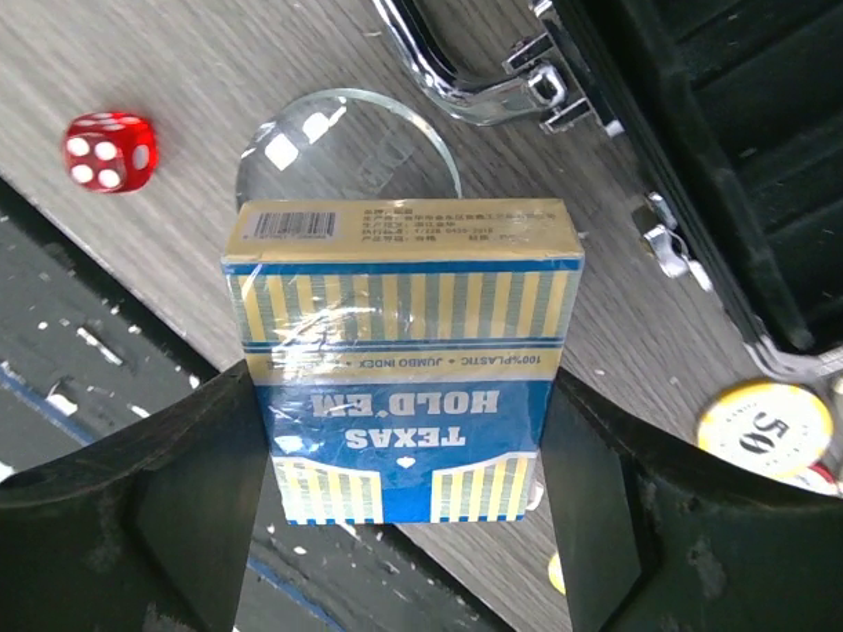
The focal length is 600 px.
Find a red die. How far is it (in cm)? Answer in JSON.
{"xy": [109, 138], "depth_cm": 15.4}
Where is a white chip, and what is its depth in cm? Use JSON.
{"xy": [763, 428], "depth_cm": 19.3}
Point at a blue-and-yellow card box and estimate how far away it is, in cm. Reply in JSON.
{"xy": [406, 294], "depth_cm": 10.8}
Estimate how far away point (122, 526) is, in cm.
6.9
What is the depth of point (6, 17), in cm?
15.7
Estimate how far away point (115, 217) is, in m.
0.185
